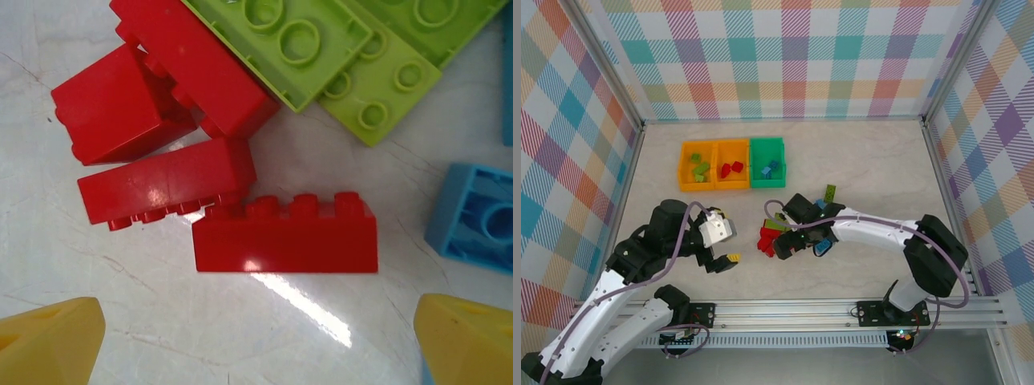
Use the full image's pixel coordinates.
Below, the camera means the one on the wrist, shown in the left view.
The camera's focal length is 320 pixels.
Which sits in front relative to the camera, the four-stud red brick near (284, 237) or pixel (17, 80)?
The four-stud red brick near (284, 237).

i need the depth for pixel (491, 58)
11.2 cm.

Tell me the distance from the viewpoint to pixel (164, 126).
11.3 cm.

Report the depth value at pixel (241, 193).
11.7 cm.

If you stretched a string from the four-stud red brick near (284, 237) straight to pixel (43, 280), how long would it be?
14.9 cm.

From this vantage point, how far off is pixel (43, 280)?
17.5 cm.

